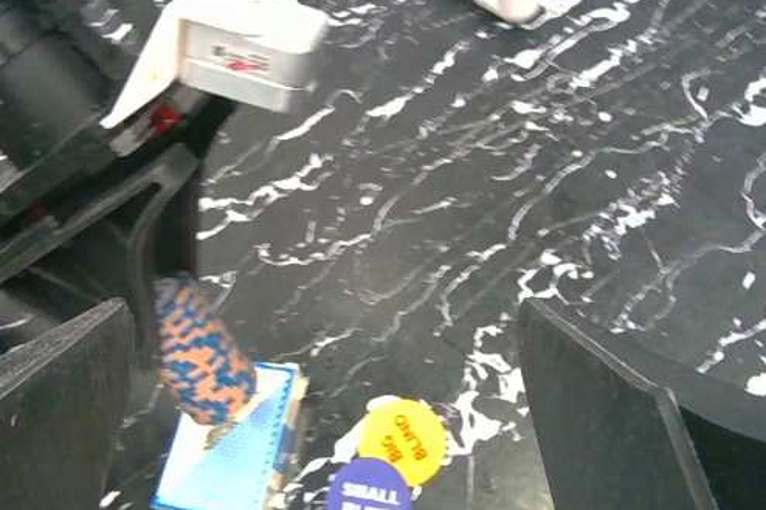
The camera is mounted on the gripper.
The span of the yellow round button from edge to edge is 4.7 centimeters.
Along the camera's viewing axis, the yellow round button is 37.9 centimeters out.
